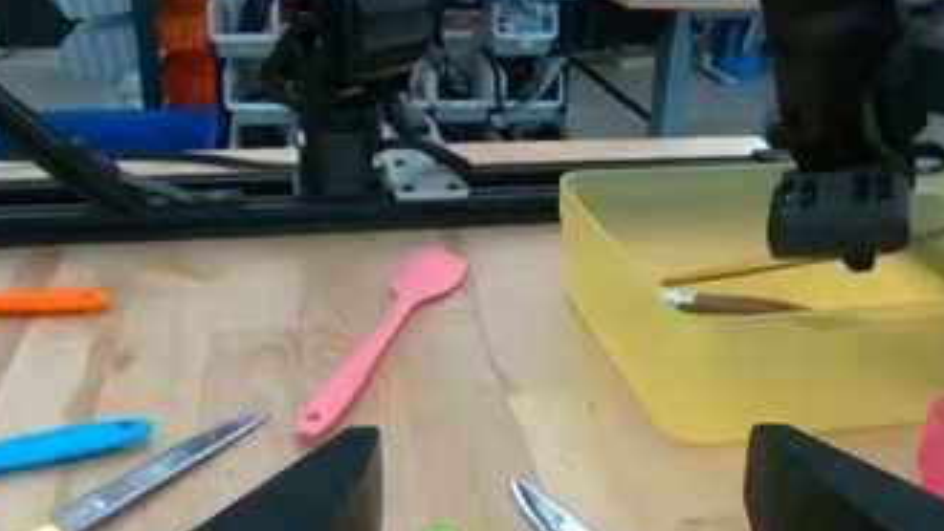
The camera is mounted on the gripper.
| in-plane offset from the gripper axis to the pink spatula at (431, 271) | left by 3.7 cm, then down by 12.1 cm |
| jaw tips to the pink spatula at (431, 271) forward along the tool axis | 42.3 cm |
